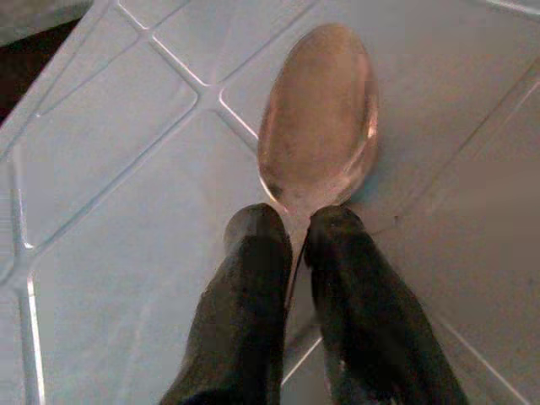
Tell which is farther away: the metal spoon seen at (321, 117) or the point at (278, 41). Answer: point at (278, 41)
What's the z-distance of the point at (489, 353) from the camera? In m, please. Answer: 0.080
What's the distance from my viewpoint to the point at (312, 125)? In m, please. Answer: 0.111
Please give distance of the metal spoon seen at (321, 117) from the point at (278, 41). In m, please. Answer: 0.053
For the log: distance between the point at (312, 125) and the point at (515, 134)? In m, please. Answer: 0.059
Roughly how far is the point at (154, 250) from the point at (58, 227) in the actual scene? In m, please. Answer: 0.051
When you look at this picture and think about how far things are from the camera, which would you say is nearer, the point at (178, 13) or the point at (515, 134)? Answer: point at (515, 134)
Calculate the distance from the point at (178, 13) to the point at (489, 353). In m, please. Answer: 0.200
